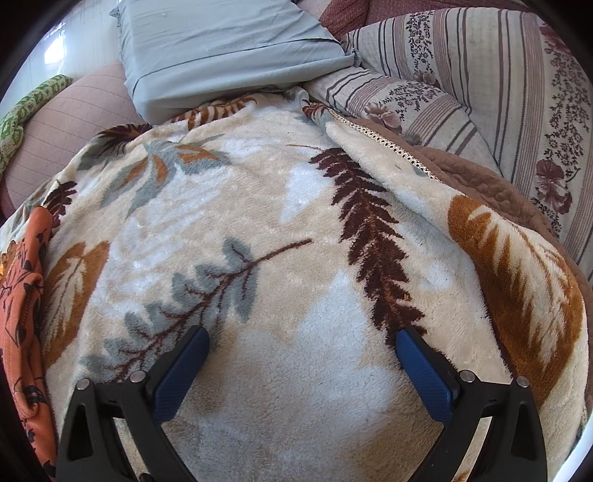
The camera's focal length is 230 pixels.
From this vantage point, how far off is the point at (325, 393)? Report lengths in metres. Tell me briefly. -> 0.090 m from the camera.
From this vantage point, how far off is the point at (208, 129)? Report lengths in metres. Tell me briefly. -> 0.237 m from the camera.
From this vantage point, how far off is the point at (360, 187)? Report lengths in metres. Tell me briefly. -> 0.177 m from the camera.
